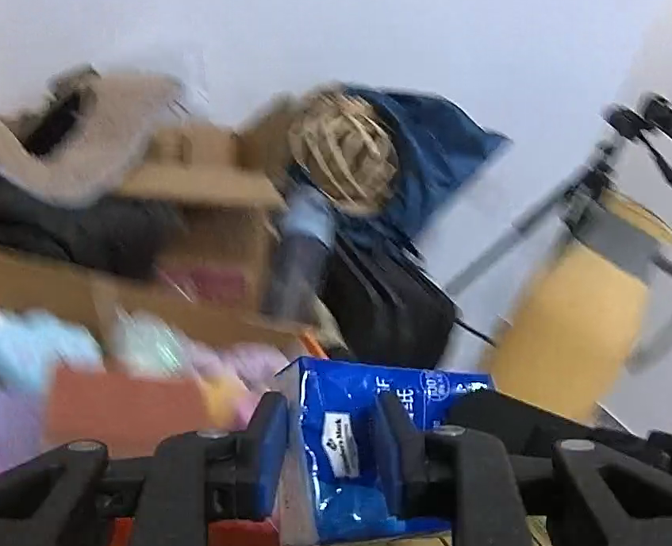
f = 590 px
[request] Tell me the distance from the viewpoint to pixel (270,52). No need to be exact.
[reply] Roughly 0.99 m
[request] Note to self: check how much farther pixel (432,32) is from the camera than pixel (279,313). No need to be exact.
[reply] Roughly 0.41 m
[request] Which one is less deep in the scene, pixel (565,142) or pixel (78,64)?
[reply] Pixel (78,64)
[request] I need the actual distance from pixel (270,52) to pixel (432,32), not the on-screen one. No need to be exact.
[reply] Roughly 0.34 m
[request] When you look at this picture and think about how far things are from the camera, which would you say is nearer, pixel (607,73) or pixel (656,37)?
[reply] Pixel (607,73)
[request] what's the real distance pixel (656,37) to pixel (78,64)
No need to be exact.
[reply] Roughly 2.46 m
